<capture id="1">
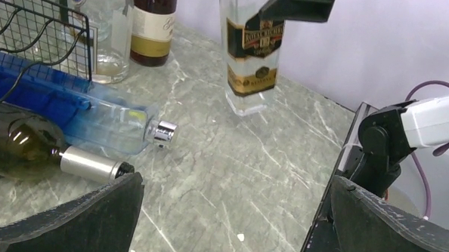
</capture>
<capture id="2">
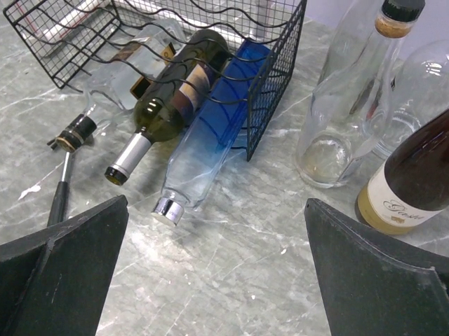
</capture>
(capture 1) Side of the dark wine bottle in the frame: left.
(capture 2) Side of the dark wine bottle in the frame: right.
